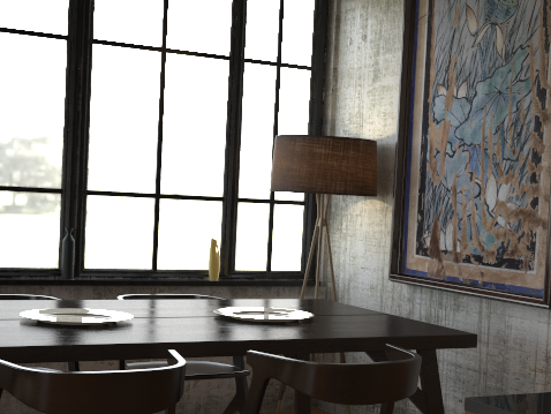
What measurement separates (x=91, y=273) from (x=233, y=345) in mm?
2917

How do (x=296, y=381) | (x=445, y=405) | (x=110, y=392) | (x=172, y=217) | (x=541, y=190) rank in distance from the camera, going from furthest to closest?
(x=172, y=217)
(x=445, y=405)
(x=541, y=190)
(x=296, y=381)
(x=110, y=392)

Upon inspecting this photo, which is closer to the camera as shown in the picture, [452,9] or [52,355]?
[52,355]

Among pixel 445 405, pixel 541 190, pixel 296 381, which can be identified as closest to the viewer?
pixel 296 381

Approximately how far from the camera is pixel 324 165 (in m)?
6.80

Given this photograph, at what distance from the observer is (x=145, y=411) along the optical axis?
3.75 metres

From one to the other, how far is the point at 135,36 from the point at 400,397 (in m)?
3.96

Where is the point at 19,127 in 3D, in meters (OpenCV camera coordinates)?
(-1.70, -0.52, 6.96)

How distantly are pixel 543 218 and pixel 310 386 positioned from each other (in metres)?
2.16

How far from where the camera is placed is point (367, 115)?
7.47 metres

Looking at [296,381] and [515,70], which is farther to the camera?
[515,70]

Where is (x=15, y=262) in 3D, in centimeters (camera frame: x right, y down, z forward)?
(-174, 37, 698)

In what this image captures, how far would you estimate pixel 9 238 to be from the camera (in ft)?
22.8

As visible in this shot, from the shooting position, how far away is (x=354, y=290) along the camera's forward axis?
7526mm

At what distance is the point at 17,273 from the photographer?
6.96m

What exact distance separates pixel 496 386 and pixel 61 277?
9.84 ft

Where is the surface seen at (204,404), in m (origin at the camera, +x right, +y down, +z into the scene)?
(-0.52, 1.45, 7.50)

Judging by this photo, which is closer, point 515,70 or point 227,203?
point 515,70

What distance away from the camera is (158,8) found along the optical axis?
7.36 meters

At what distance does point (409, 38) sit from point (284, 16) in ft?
4.27

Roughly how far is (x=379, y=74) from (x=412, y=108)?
60cm

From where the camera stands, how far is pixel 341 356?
725 cm

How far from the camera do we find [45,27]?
276 inches
